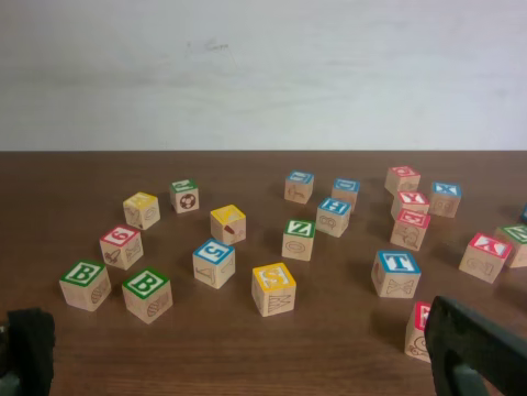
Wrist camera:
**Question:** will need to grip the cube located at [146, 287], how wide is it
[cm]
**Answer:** 4.2cm

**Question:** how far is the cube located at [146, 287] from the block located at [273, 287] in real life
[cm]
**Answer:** 10.7cm

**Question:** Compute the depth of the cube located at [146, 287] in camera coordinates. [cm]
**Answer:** 30.2cm

